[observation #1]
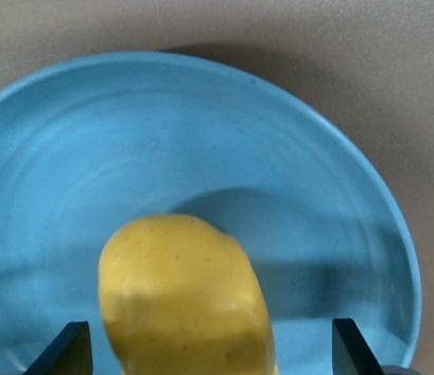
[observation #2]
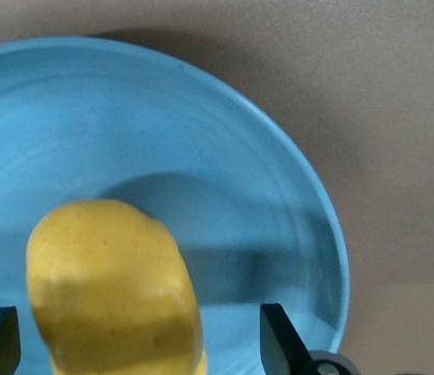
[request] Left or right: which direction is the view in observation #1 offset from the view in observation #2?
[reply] Left.
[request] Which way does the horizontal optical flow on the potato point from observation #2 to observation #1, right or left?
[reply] Right.
